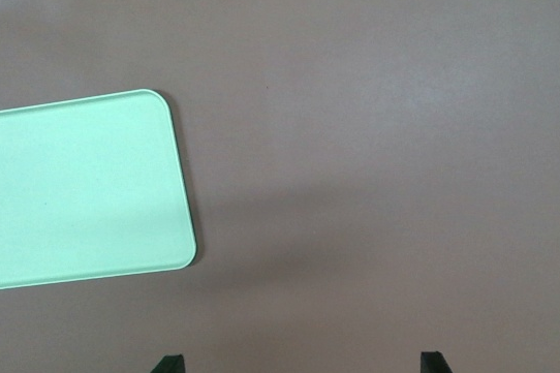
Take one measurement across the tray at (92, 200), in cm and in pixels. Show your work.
Actual size ≈ 26.9 cm
Edges: (77, 100), (97, 277)
Apparent size = √((97 - 77)² + (277 - 100)²) = 178 px
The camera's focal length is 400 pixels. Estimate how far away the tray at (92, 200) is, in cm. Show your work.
Depth = focal length × actual size / apparent size = 400 × 26.9 / 178 = 60.4 cm
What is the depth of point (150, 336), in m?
0.637
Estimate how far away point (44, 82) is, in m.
0.572
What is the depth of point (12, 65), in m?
0.571
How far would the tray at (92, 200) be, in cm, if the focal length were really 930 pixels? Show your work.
Depth = focal length × actual size / apparent size = 930 × 26.9 / 178 = 140.5 cm
